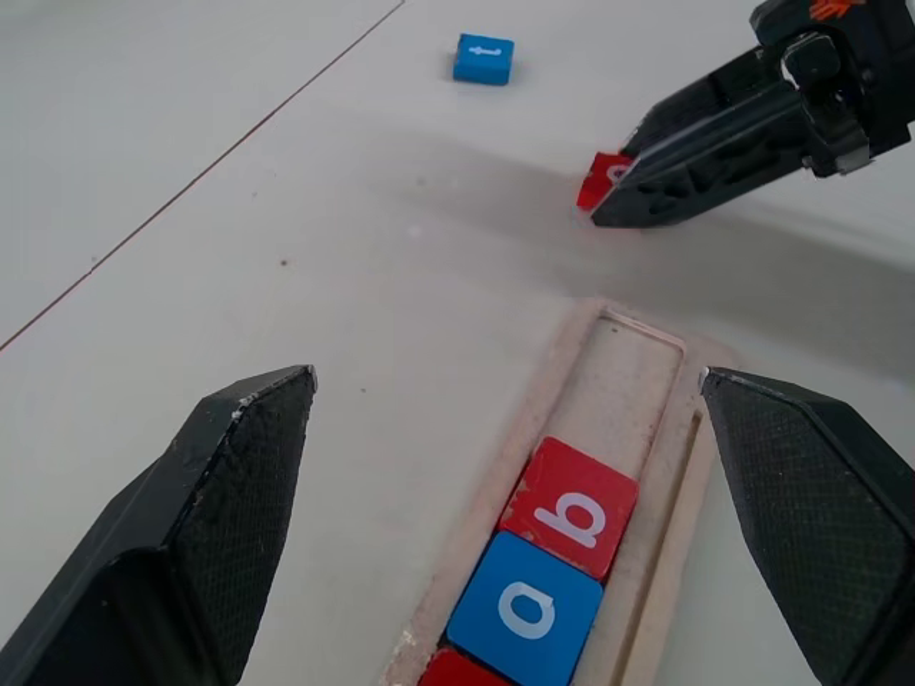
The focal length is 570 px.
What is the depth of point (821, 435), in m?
0.070
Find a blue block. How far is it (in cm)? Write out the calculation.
Pixel: (525, 610)
Edges: (470, 583), (583, 646)
Size in the image = sqrt((583 - 470)^2 + (646 - 583)^2) = 129 px
Real size ≈ 3.0 cm
Depth = focal length * real size / size in the image = 570 * 3.0 / 129 = 13.3 cm
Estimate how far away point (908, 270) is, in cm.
22.2
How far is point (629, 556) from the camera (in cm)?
14.9
